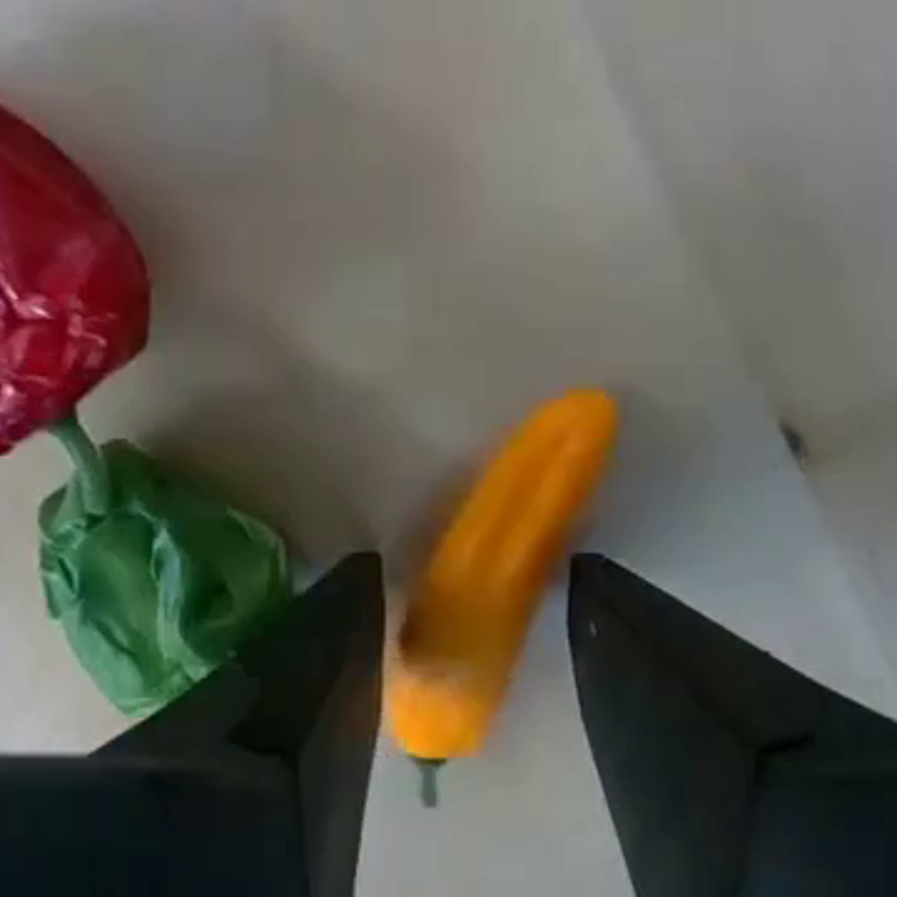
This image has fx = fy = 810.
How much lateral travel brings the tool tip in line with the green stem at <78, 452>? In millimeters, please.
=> Left 46 mm.
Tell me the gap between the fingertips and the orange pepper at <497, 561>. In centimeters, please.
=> 0.9 cm.
